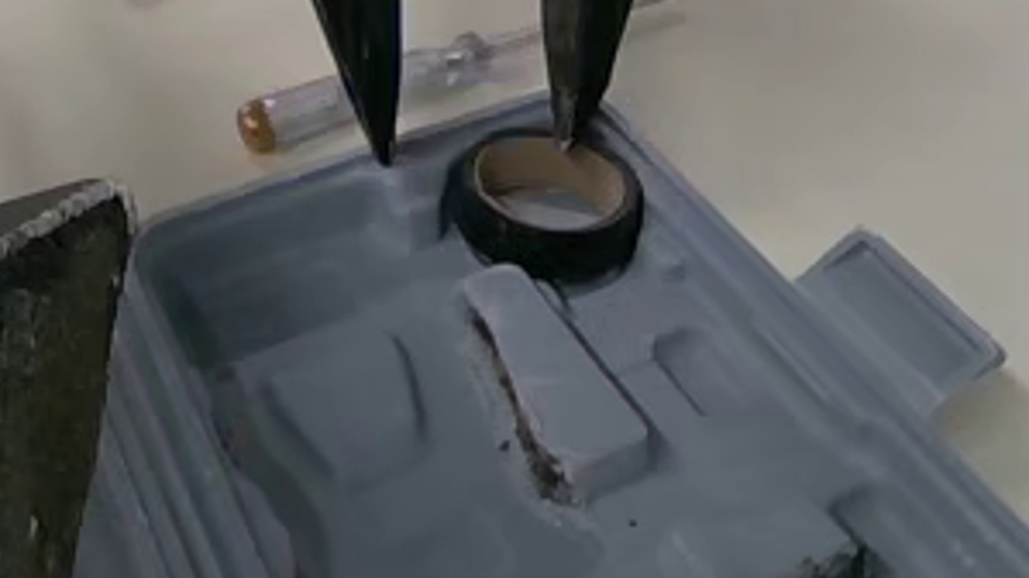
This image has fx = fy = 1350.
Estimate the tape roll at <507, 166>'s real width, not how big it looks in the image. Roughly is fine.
Something like 4 cm.
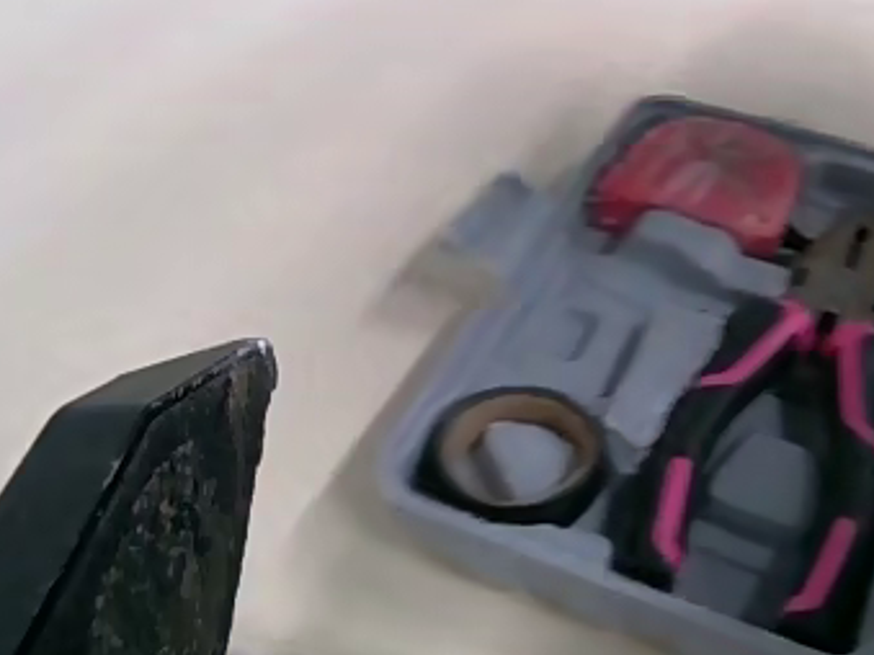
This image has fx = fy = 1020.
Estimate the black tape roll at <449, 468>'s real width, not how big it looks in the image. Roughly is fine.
Something like 4 cm.
